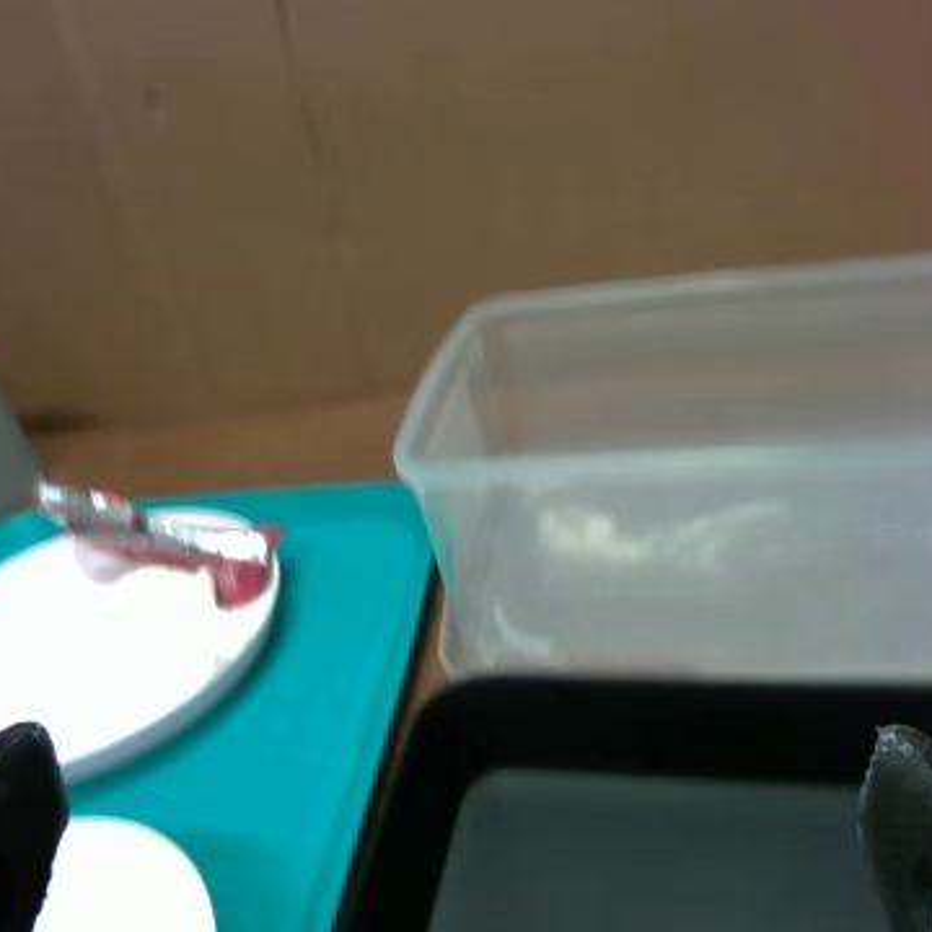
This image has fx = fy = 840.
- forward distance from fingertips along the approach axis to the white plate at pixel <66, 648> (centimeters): 26.4
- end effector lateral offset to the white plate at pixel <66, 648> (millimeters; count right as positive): -195
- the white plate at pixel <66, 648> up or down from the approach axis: down
